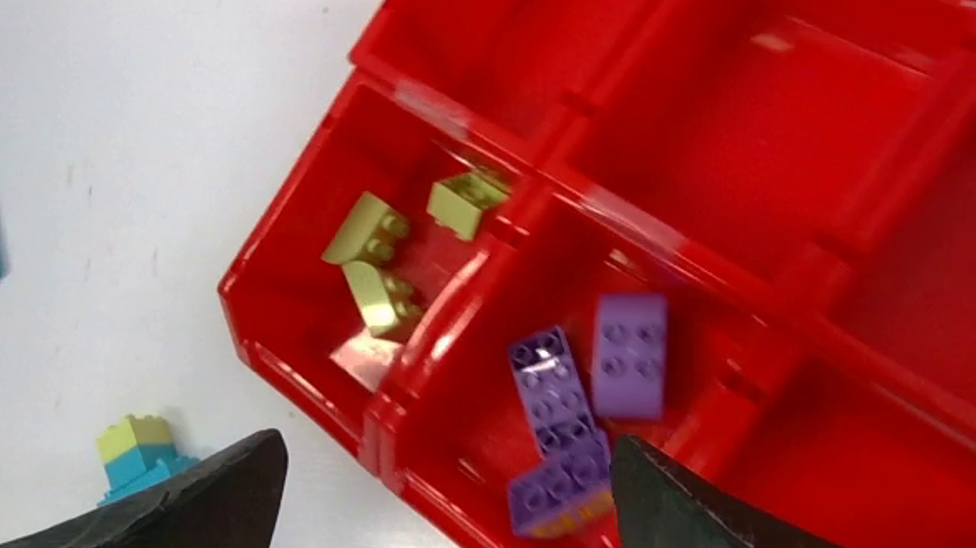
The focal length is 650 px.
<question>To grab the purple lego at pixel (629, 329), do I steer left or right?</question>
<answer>Should be right.</answer>
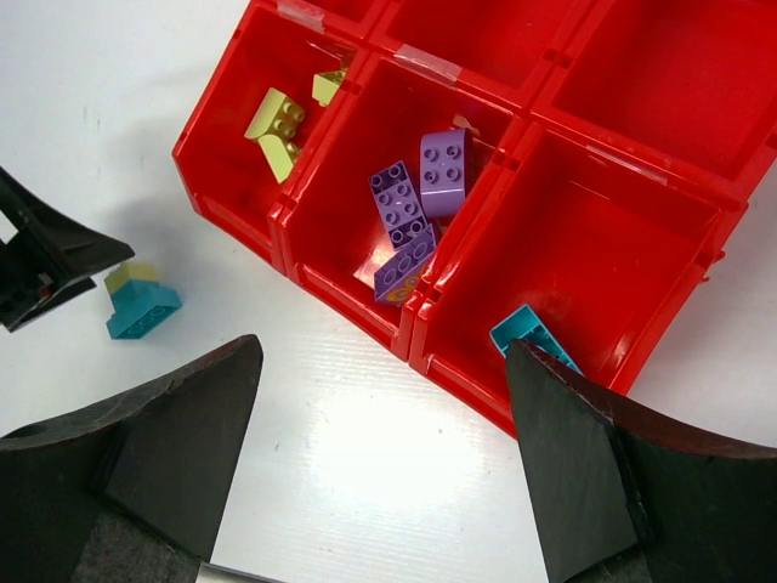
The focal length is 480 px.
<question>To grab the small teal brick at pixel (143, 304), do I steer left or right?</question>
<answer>Should be left.</answer>
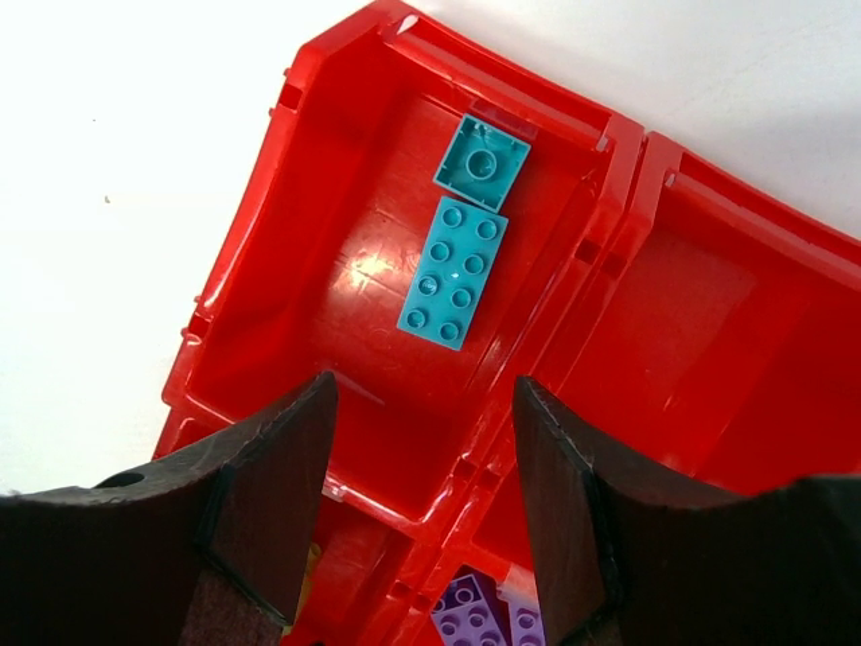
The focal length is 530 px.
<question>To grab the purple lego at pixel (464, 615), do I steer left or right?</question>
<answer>Should be right.</answer>
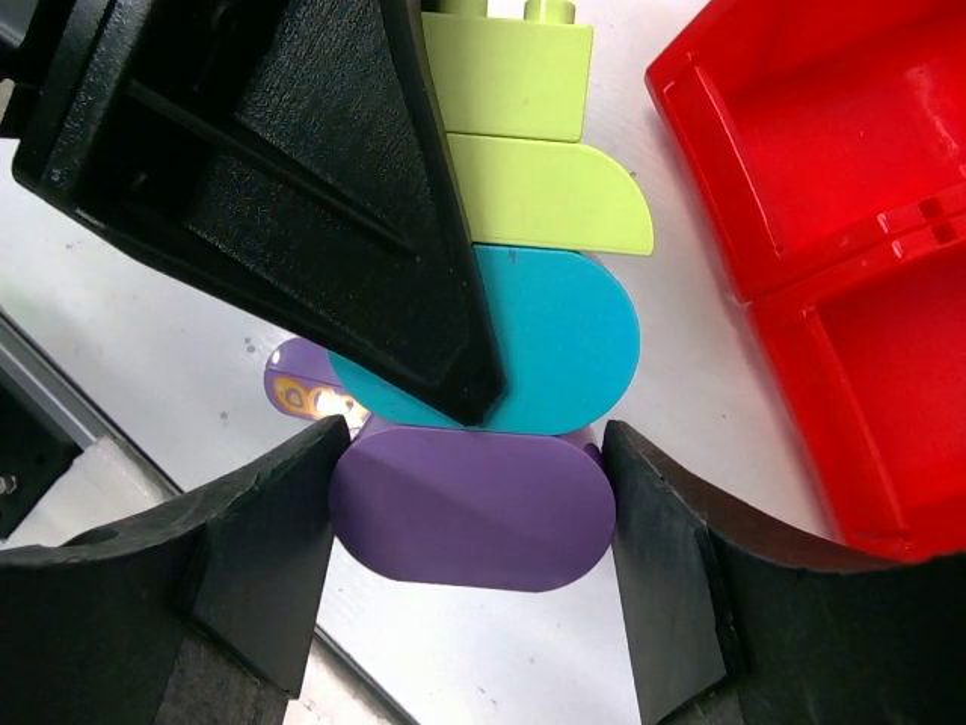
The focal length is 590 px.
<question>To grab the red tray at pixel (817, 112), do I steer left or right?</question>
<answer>Should be right.</answer>
